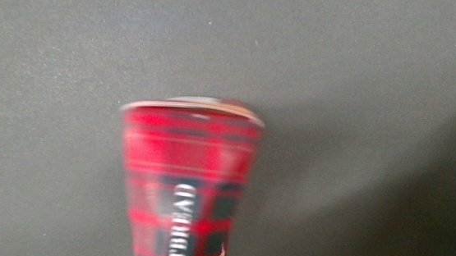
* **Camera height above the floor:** 19 cm
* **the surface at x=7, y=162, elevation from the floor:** 0 cm
